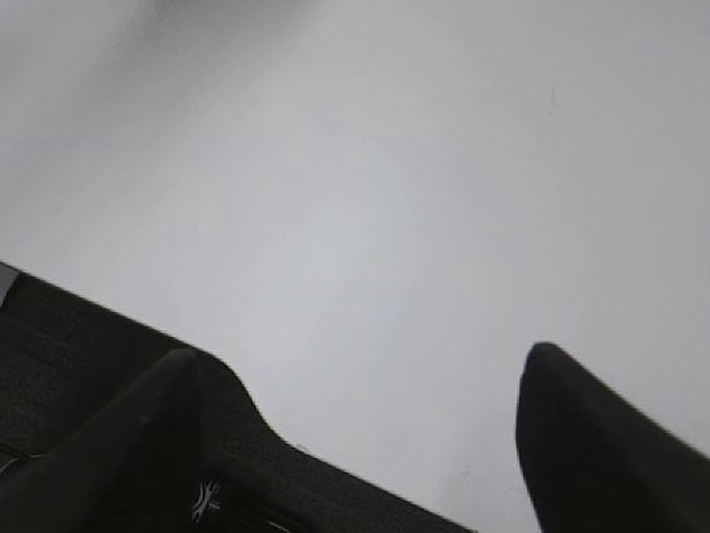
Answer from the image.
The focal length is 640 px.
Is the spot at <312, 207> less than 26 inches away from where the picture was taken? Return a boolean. True
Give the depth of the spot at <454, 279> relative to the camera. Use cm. 33.7 centimeters
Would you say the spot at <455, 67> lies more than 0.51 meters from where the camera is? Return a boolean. False
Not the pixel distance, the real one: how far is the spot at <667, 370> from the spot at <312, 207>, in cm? 19.9 centimeters
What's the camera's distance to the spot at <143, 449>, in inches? 3.6 inches
